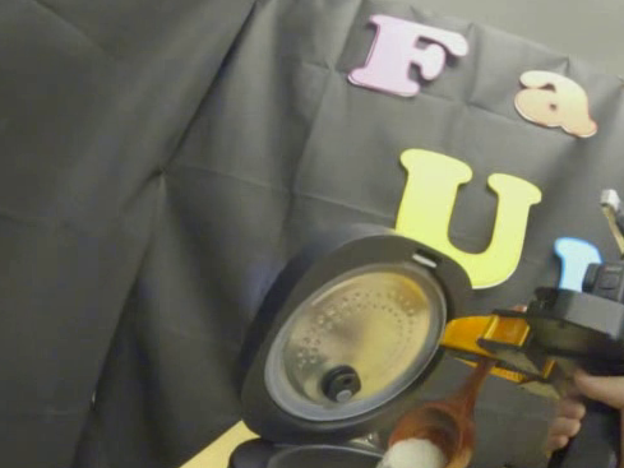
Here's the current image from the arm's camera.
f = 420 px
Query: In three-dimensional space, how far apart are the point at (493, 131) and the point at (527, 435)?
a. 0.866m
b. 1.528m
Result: a
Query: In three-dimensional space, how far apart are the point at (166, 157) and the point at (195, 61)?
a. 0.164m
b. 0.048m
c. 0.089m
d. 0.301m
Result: d
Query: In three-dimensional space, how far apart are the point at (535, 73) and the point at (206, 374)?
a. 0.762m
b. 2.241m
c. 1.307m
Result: c
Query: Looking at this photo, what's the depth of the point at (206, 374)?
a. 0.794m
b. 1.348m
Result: a
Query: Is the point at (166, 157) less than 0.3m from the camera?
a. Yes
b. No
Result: b
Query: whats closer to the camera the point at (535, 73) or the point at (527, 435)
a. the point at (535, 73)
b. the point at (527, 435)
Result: b
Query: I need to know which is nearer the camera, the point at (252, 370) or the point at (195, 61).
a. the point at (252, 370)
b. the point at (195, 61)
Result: a
